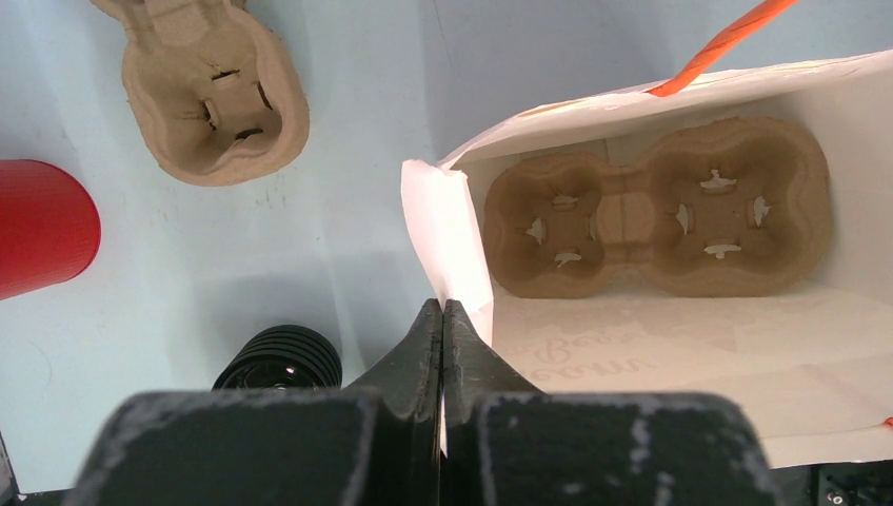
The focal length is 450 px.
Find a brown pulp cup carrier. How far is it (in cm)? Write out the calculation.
Pixel: (708, 216)
Edges: (656, 142), (657, 285)
Span in the image = √((657 - 656)² + (285 - 142)²) = 143 px
Physical span ≈ 8.4 cm
Distance = focal length · physical span / span in the image = 450 · 8.4 / 143 = 26.4 cm
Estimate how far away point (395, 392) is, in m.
0.07
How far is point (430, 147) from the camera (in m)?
0.38
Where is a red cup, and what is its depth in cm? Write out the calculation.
Pixel: (47, 210)
Edges: (50, 166), (50, 284)
Span in the image = 284 - 166 = 118 px
Physical span ≈ 9.6 cm
Distance = focal length · physical span / span in the image = 450 · 9.6 / 118 = 36.6 cm
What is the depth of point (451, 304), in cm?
13.4
